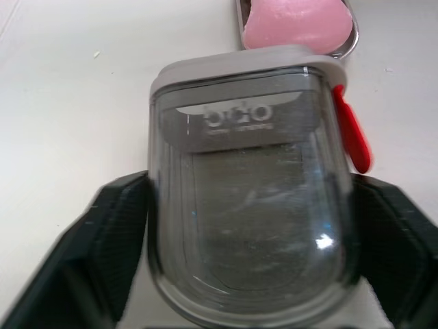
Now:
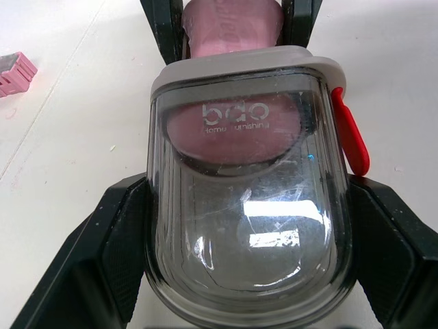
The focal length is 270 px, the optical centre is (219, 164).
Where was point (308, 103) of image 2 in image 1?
moved
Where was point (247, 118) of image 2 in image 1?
moved
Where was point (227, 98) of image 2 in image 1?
moved
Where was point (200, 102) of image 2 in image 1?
moved
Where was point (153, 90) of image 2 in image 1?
on the gripper
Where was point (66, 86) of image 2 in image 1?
out of view
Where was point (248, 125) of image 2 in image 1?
moved
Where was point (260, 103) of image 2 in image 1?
moved
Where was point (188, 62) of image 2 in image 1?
moved
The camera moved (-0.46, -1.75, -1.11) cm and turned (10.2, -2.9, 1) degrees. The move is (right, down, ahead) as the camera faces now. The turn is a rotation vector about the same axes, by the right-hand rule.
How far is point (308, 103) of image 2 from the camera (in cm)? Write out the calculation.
Match in image 1: it moved, so can't triangulate
Depth ≈ 8.8 cm
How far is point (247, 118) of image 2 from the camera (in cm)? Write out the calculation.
Match in image 1: it moved, so can't triangulate
Depth ≈ 8.8 cm
